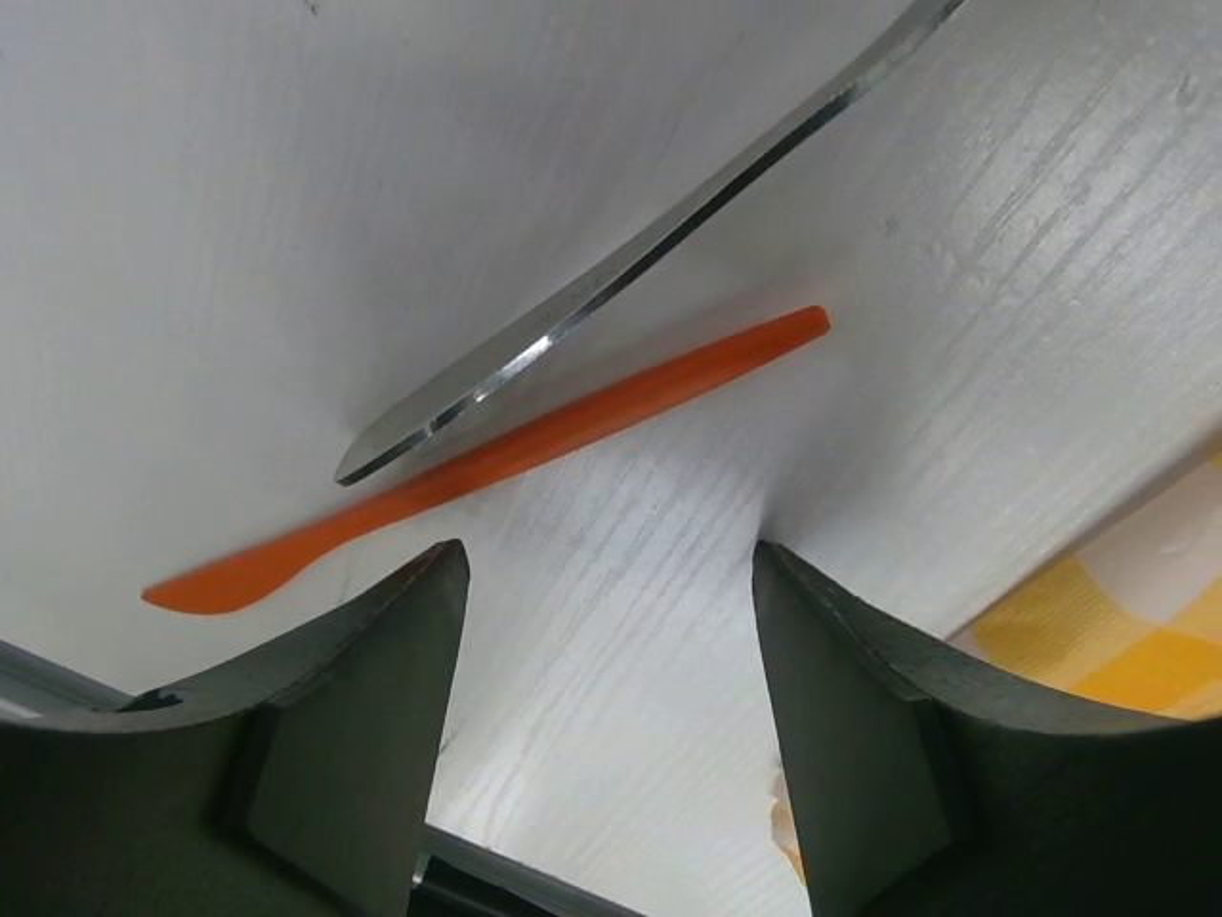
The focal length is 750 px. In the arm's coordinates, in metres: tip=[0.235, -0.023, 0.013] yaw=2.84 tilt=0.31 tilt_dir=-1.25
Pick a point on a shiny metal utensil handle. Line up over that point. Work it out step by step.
Shiny metal utensil handle: pixel (468, 381)
Going straight down, the gripper lands at: (611, 542)
Error right in the image ≈ -0.023 m
Error up in the image ≈ 0.039 m
Image right, in the arm's axes = (cos(yaw), sin(yaw)) = (cos(2.84), sin(2.84)) = (-0.955, 0.297)
Image up, in the arm's axes = (-sin(yaw), cos(yaw)) = (-0.297, -0.955)
Move = error right * image right + error up * image up = -0.023 * (-0.955, 0.297) + 0.039 * (-0.297, -0.955) = (0.010, -0.044) m
Target = tip + move = (0.235, -0.023) + (0.010, -0.044) = (0.245, -0.067) m
Length of the move = sqrt(0.010^2 + (-0.044)^2) = 0.045 m
Lined up before moving (within 0.02 m)? 0.045 >= 0.02, so no
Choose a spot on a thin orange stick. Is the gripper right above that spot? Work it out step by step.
Thin orange stick: pixel (231, 583)
Going straight down, the gripper lands at: (611, 542)
Error right in the image ≈ -0.094 m
Error up in the image ≈ -0.028 m
Image right, in the arm's axes = (cos(yaw), sin(yaw)) = (cos(2.84), sin(2.84)) = (-0.955, 0.297)
Image up, in the arm's axes = (-sin(yaw), cos(yaw)) = (-0.297, -0.955)
Move = error right * image right + error up * image up = -0.094 * (-0.955, 0.297) + (-0.028) * (-0.297, -0.955) = (0.098, -0.001) m
Target = tip + move = (0.235, -0.023) + (0.098, -0.001) = (0.333, -0.024) m
Length of the move = sqrt(0.098^2 + (-0.001)^2) = 0.098 m
Lined up (within 0.02 m)? 0.098 >= 0.02, so no
